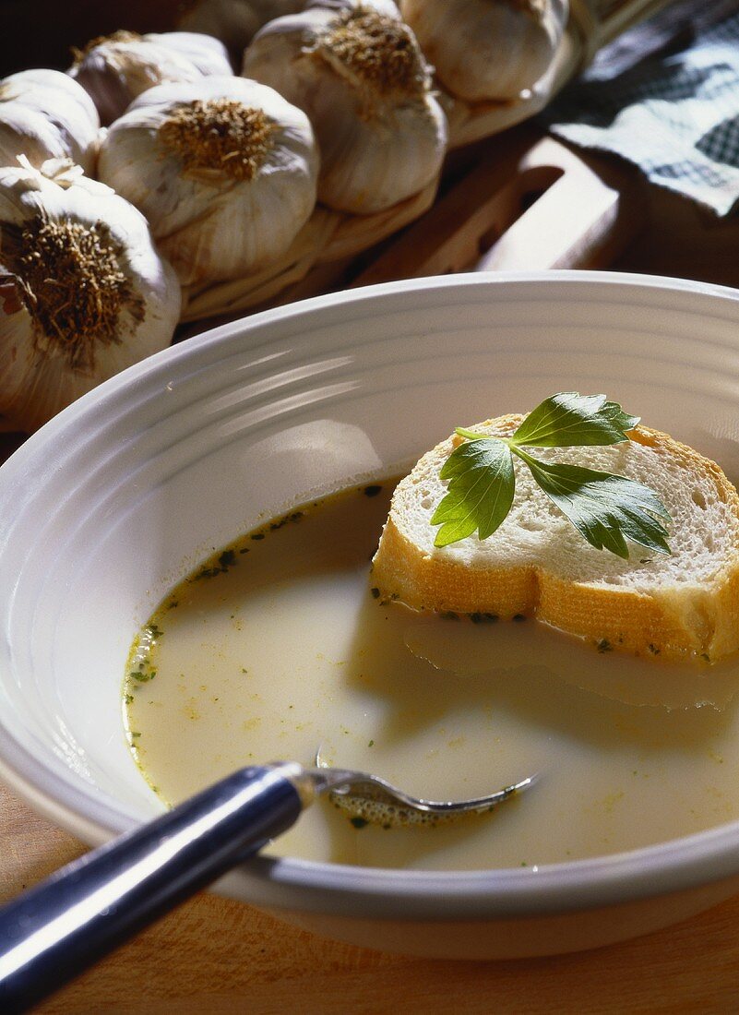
Prompt: which one closer to camera, the white papery garlic husk at (x=214, y=173) or the green herb garnish at (x=559, y=481)? Return JSON.
Response: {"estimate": "green herb garnish"}

Prompt: How far does the surface at (x=303, y=640) lie from the point of view of this shot? I need it in mm. Return JSON.
Response: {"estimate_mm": 359}

Prompt: How much deeper does the surface at (x=523, y=95) sit in the image than the surface at (x=275, y=815)? I need it in mm. Return JSON.
Response: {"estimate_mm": 279}

Prompt: What's the camera depth reading for the surface at (x=414, y=295)? I need it in mm. Return JSON.
Response: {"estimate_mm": 409}

